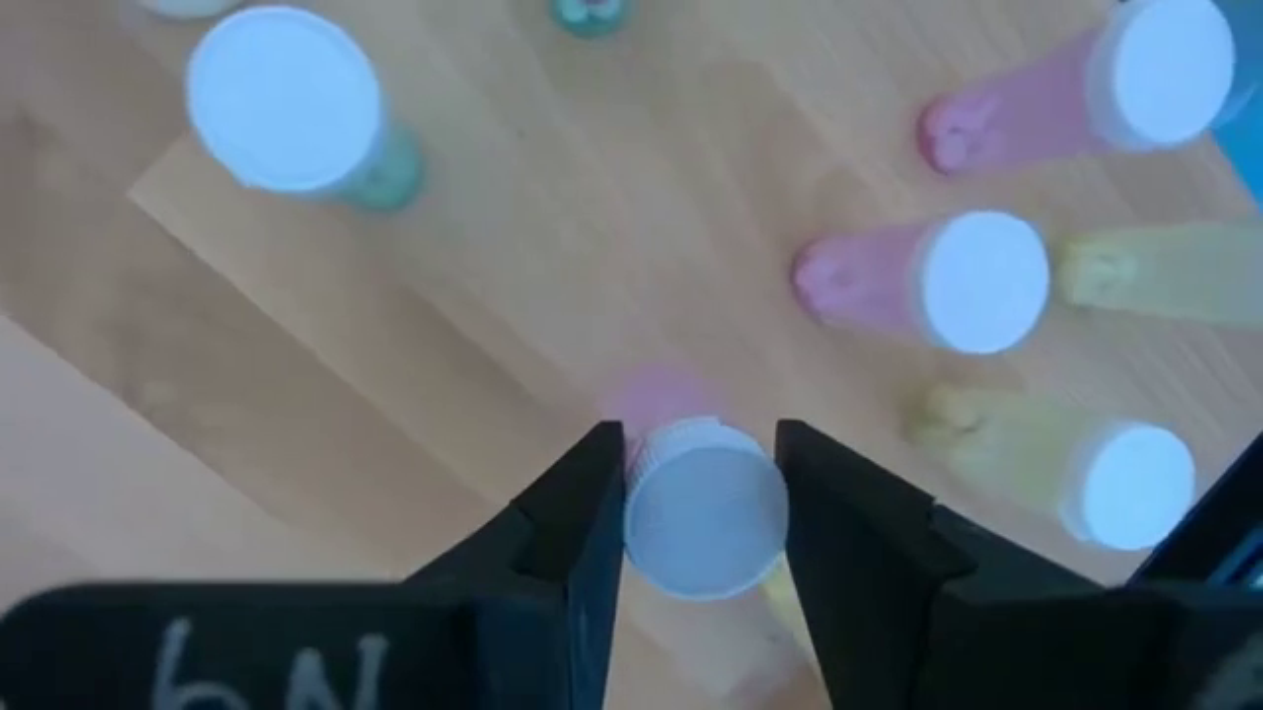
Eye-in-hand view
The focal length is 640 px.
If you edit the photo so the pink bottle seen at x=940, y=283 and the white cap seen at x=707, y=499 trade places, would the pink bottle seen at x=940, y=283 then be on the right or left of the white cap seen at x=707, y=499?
left

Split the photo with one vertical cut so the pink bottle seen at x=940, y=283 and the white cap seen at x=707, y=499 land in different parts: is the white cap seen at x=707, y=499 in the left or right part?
left

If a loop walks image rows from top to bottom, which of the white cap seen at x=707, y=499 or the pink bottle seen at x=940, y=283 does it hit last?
the white cap

